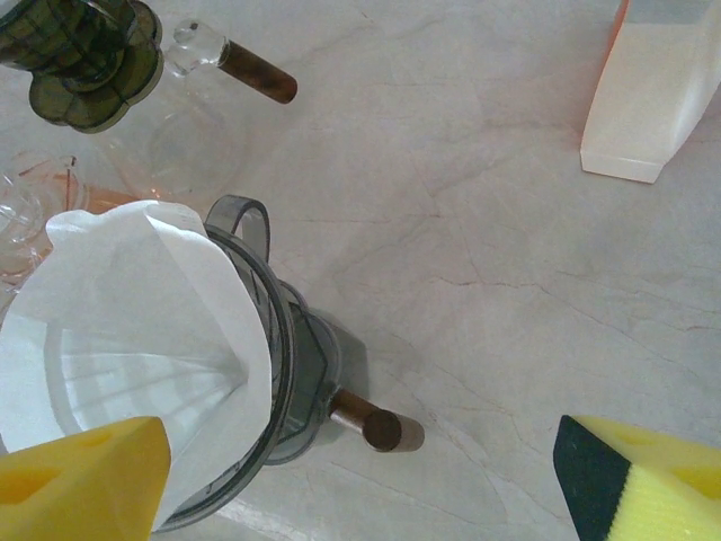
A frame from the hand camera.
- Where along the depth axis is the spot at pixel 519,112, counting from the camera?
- Around 329 mm.
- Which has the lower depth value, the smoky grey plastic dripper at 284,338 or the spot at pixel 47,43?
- That would be the smoky grey plastic dripper at 284,338.
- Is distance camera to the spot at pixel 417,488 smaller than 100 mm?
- no
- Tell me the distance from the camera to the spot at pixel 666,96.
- Roughly 252 mm.
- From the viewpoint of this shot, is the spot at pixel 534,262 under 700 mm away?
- yes
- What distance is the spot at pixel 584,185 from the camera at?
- Around 304 mm.
